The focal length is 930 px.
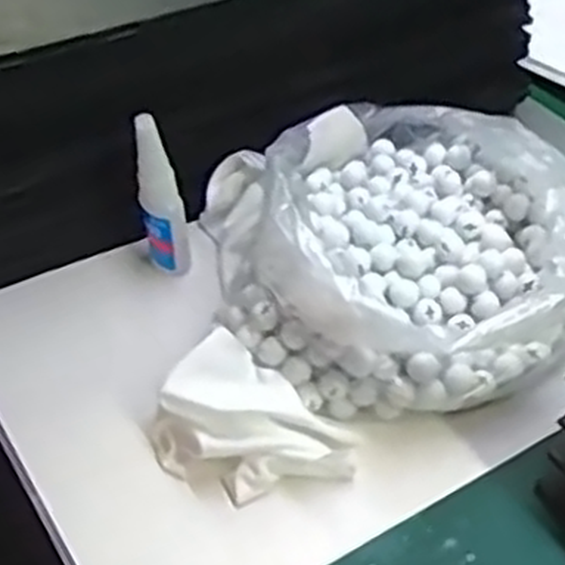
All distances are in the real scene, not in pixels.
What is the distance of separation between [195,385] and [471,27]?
376 millimetres

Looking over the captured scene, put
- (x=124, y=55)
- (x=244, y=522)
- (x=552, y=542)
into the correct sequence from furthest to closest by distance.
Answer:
(x=244, y=522) → (x=124, y=55) → (x=552, y=542)

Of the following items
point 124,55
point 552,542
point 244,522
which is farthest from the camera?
point 244,522

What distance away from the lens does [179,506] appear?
2.065 ft

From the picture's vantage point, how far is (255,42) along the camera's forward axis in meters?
0.60

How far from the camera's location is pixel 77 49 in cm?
55.1

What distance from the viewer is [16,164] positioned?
0.59 meters

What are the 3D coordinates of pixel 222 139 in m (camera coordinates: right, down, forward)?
(-0.040, -0.097, 0.654)

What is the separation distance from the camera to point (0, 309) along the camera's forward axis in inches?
24.05

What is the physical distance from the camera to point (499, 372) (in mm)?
500

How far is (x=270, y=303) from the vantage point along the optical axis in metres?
0.52

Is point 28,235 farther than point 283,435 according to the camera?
Yes

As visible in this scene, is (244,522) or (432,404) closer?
(432,404)

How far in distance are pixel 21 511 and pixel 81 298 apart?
1.800 ft

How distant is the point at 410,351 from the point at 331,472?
7.6cm

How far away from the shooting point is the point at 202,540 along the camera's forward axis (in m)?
0.63

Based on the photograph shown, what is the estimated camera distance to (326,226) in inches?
21.90

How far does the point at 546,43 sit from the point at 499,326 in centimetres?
40.1

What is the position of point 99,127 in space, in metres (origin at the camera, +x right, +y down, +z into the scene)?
(-0.114, -0.097, 0.611)

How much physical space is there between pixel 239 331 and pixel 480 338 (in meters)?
0.14

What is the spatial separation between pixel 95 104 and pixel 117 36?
0.06m

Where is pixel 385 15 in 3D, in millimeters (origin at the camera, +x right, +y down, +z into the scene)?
(72, -182, 647)

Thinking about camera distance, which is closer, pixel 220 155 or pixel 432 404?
pixel 432 404
